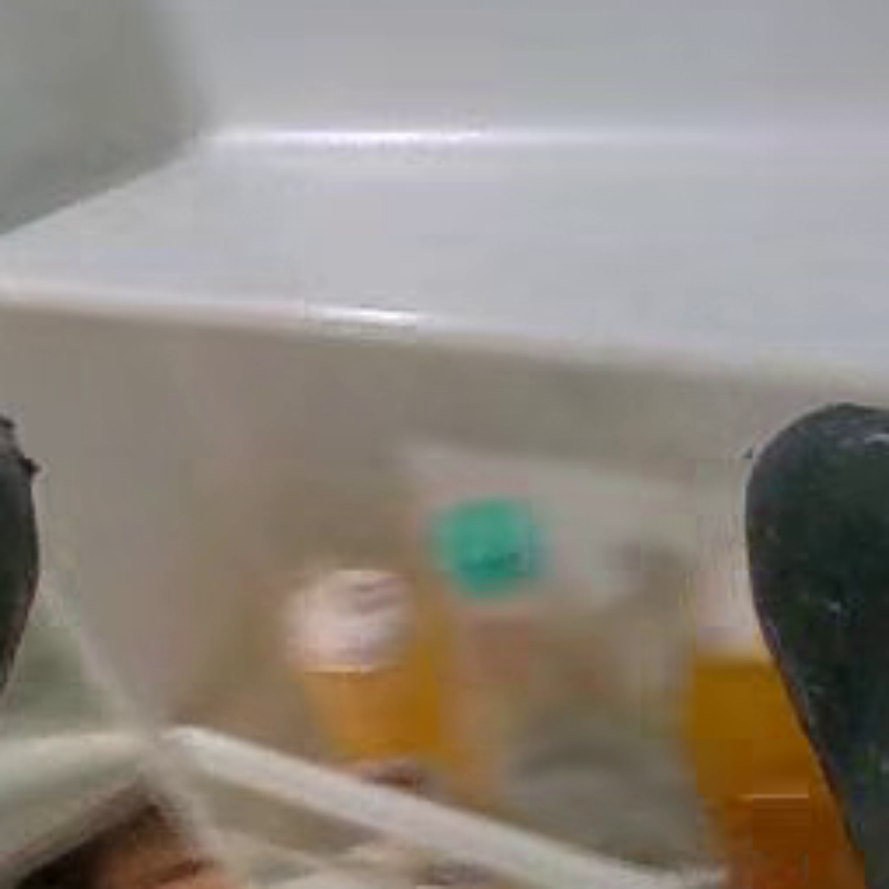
- Does the width of the white cap at x=348, y=614 exceed 8 cm?
- no
- what depth is the white cap at x=348, y=614 at
I need it in centimetres. Tell me briefly.
- The white cap at x=348, y=614 lies at roughly 48.8 cm from the camera.
